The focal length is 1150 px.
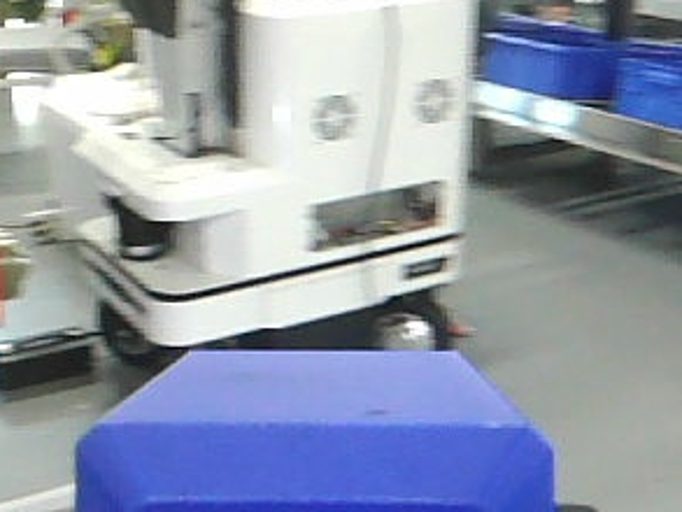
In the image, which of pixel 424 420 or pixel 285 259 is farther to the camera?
pixel 285 259

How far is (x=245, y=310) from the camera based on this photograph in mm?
2229

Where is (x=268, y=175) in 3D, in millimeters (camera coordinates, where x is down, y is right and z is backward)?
(-151, -135, -2161)

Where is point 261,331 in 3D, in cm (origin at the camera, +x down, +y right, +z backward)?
(15.4, -16.0, -231.8)

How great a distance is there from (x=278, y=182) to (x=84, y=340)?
644mm

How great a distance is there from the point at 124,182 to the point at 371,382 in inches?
82.89

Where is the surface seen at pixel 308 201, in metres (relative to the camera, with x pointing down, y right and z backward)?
(-0.105, -0.063, -2.219)

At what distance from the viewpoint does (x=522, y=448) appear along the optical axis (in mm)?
110

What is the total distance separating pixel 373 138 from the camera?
7.392 ft

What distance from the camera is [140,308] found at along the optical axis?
2.248 meters

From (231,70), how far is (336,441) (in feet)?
6.979

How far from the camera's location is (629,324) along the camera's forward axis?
8.193 ft

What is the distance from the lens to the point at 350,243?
2311 millimetres

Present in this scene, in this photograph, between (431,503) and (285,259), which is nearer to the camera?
(431,503)

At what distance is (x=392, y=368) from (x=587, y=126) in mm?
3311

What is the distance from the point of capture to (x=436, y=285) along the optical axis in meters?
2.468

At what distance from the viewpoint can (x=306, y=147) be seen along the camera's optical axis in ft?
7.148

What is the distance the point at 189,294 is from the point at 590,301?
968 mm

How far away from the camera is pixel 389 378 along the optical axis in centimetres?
12.8

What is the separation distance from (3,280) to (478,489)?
3.388ft
